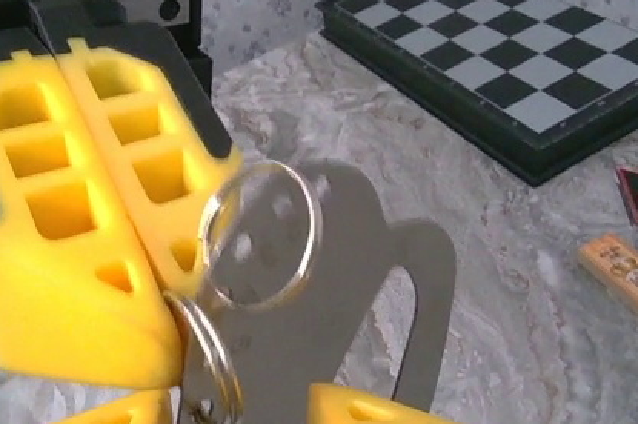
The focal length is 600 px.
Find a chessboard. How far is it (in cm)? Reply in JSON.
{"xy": [541, 80], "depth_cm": 53.7}
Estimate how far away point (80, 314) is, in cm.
9.3
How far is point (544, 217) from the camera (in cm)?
48.2
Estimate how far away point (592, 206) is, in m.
0.48
